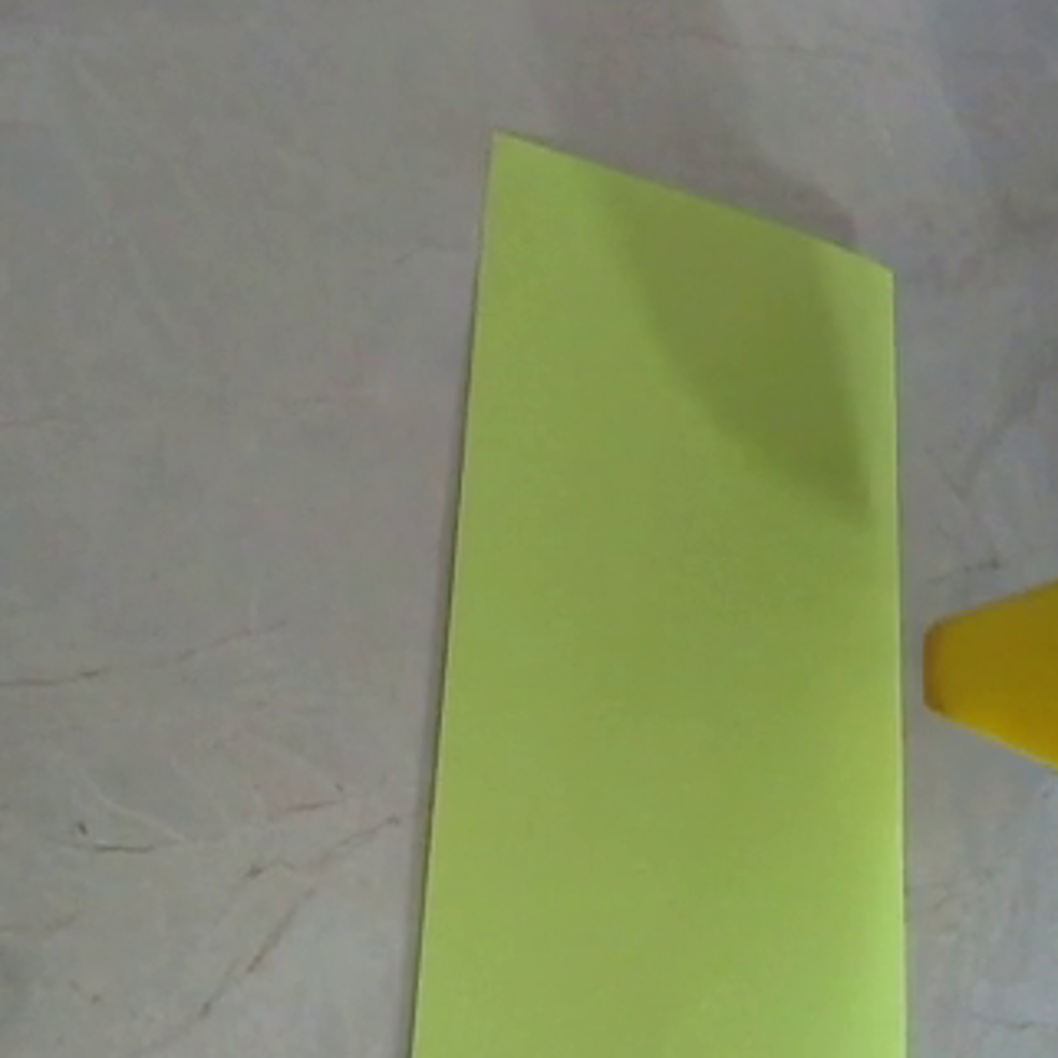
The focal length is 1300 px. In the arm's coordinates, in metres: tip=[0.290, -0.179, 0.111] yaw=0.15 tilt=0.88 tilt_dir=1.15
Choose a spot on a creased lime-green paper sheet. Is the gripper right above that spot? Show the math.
Creased lime-green paper sheet: at (657, 1010)
Spot straight below the gripper: (95, 877)
Gap right in the picture ≈ 0.093 m
Gap up in the picture ≈ -0.024 m
Picture right, in the arm's axes = (cos(yaw), sin(yaw)) = (cos(0.15), sin(0.15)) = (0.989, 0.149)
Picture up, in the arm's axes = (-sin(yaw), cos(yaw)) = (-0.149, 0.989)
Move = gap right · picture right + gap up · picture up = 0.093 · (0.989, 0.149) + (-0.024) · (-0.149, 0.989) = (0.096, -0.010) m
Target = tip + move = (0.290, -0.179) + (0.096, -0.010) = (0.386, -0.189) m
Distance to move = √(0.096² + (-0.010)²) = 0.097 m
Lined up (within 0.02 m)? 0.097 ≥ 0.02, so no
